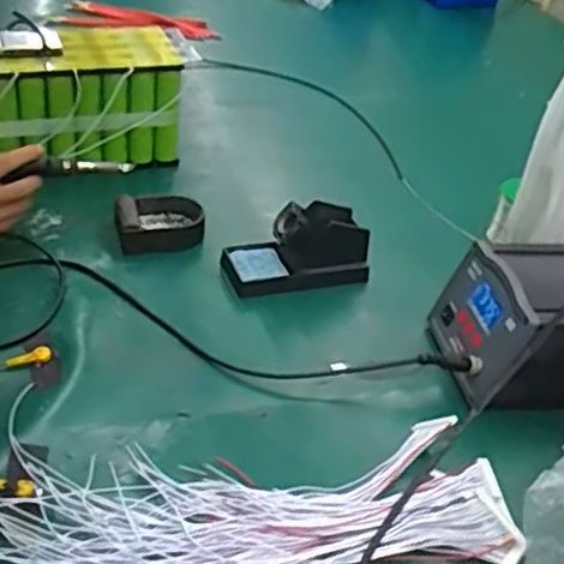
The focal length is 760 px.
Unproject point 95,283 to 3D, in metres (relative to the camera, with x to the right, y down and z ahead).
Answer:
(-0.198, 0.002, 0.790)

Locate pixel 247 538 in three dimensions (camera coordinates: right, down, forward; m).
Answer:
(-0.025, 0.186, 0.550)

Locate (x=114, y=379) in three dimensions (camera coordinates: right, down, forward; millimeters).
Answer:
(-151, 88, 670)

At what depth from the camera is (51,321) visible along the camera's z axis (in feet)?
2.356

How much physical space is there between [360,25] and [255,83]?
0.564 metres

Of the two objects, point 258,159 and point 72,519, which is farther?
point 258,159

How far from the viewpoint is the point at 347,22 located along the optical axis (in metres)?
1.725

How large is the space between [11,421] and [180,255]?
29.0 centimetres

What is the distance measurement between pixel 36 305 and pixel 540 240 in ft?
1.624

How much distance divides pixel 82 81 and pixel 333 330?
0.424m

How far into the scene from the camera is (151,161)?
994 millimetres

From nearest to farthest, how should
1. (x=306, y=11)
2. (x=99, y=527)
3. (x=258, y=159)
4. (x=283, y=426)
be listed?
(x=99, y=527)
(x=283, y=426)
(x=258, y=159)
(x=306, y=11)

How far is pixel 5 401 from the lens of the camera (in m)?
0.630

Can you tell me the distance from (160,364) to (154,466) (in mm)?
128

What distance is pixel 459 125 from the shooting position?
76.31 inches

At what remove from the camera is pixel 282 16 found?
1716mm

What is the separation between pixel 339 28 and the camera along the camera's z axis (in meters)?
1.735

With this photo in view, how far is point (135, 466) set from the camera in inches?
23.28

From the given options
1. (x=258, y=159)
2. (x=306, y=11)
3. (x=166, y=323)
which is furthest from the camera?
(x=306, y=11)

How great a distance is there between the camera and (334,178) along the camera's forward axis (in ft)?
3.480

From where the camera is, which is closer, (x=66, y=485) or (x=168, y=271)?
(x=66, y=485)

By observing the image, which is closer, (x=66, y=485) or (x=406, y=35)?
(x=66, y=485)

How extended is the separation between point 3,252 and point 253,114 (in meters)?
0.508
